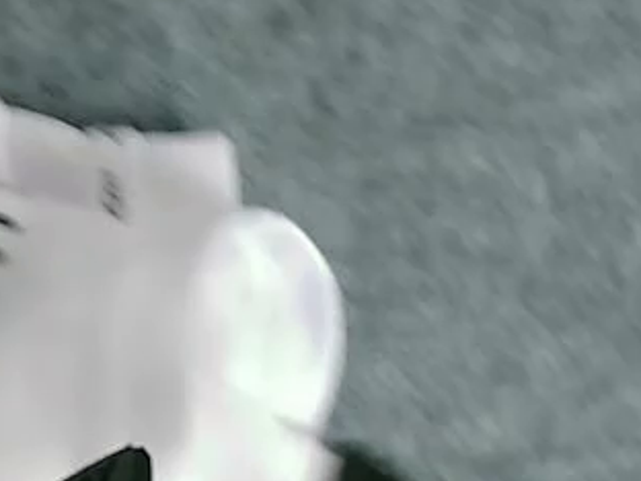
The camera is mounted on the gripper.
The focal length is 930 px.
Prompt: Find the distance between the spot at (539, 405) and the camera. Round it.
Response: Roughly 21 cm from the viewpoint.

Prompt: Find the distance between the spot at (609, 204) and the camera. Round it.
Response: Roughly 21 cm from the viewpoint.

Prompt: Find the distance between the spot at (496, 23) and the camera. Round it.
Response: Roughly 21 cm from the viewpoint.

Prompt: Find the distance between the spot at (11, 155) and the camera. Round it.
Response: Roughly 18 cm from the viewpoint.

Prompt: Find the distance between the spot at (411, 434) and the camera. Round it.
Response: Roughly 20 cm from the viewpoint.

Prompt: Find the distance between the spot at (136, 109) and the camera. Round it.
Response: Roughly 20 cm from the viewpoint.

